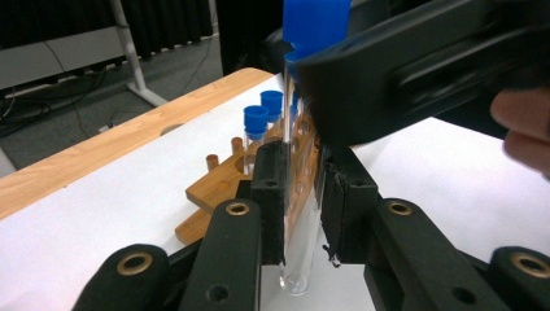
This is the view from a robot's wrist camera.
The photo places the blue cap @ (257,113) at a depth of 7 inches.
The actual length of the blue cap @ (257,113) is close to 1 inch.
